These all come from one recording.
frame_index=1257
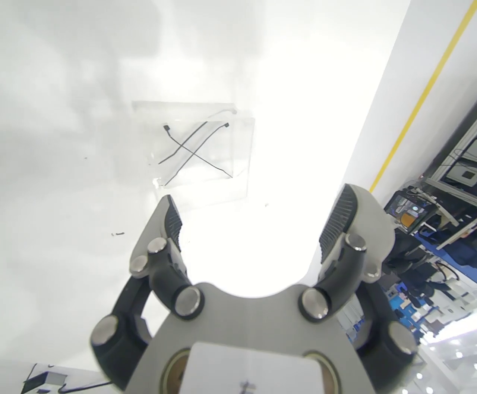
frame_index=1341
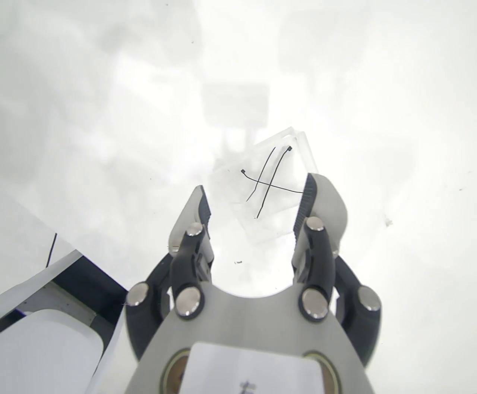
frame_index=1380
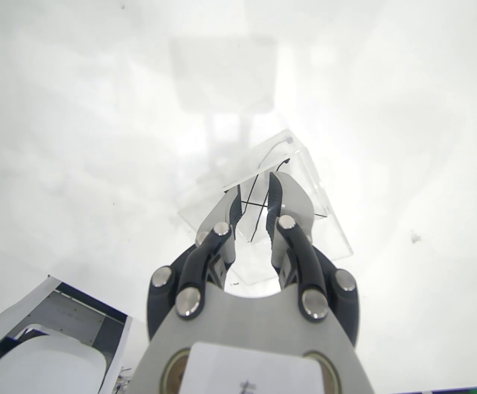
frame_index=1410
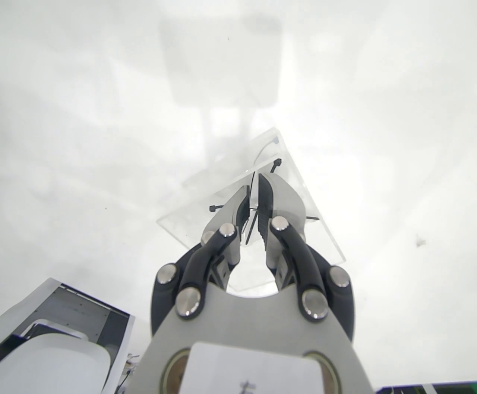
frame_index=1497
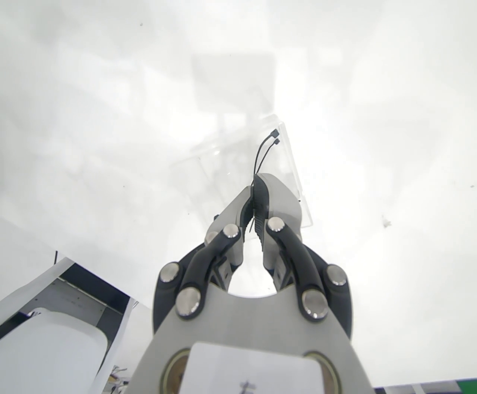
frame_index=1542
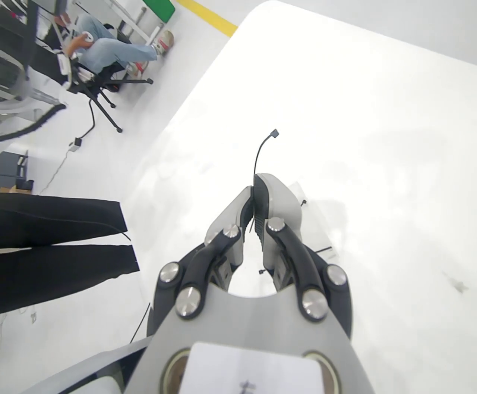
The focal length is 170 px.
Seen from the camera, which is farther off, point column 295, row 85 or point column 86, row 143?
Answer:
Point column 86, row 143.
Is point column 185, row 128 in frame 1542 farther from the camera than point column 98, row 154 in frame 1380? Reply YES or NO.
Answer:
YES.
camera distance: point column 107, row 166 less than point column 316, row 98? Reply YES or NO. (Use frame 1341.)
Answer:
NO.
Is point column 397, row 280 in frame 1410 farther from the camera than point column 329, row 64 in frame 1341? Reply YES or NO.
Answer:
YES.
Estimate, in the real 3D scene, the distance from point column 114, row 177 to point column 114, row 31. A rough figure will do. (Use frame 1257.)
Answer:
0.12 meters.
